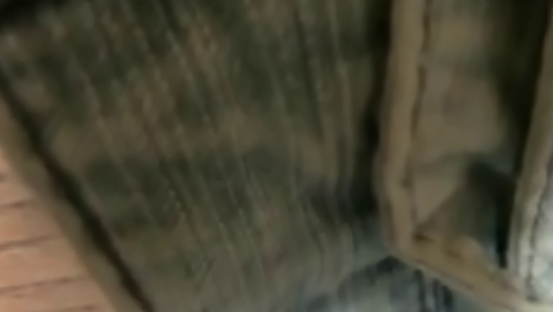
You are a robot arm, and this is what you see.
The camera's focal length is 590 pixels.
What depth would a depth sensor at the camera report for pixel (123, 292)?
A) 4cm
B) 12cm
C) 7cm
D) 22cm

B)

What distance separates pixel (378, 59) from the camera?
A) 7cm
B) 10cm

B)

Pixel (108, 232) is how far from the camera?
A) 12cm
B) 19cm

A)

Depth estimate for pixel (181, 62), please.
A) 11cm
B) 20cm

A)

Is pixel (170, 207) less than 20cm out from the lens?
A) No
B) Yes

B)

